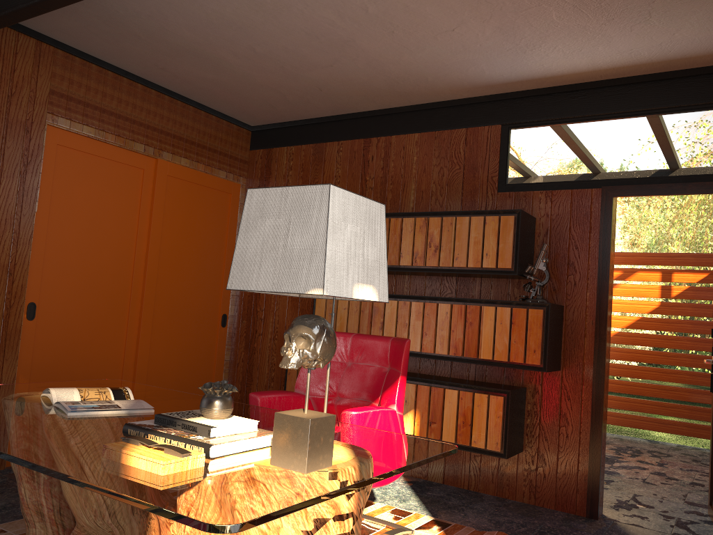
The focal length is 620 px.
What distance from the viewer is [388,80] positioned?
13.1 feet

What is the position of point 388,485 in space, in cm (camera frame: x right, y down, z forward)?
(20, 137, 390)

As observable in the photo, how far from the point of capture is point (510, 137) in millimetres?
4056

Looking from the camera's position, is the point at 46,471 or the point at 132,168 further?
the point at 132,168

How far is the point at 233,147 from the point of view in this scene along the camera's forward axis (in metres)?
5.10

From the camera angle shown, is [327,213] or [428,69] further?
[428,69]

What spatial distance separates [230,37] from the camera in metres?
3.54

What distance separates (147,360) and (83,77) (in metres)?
1.96

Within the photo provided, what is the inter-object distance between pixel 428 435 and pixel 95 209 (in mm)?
2615

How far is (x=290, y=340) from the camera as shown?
5.45ft

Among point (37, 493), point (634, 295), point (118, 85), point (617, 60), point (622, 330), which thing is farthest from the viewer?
point (622, 330)

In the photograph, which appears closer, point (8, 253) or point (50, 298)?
point (8, 253)

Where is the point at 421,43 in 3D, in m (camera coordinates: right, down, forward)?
(0.36, -1.24, 3.43)

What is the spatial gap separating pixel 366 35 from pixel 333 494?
2.64m

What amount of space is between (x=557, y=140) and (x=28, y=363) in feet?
11.6

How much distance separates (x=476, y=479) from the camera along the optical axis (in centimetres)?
391

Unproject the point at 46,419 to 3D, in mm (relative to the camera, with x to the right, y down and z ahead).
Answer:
(-1014, 496, 2022)

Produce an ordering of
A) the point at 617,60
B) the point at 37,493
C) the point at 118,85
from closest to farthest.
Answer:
the point at 37,493 < the point at 617,60 < the point at 118,85

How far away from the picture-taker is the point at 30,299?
12.3ft

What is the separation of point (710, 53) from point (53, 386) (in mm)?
3662

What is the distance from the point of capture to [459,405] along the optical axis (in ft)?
12.1

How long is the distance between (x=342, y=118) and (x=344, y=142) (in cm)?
19

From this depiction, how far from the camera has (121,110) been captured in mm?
4191
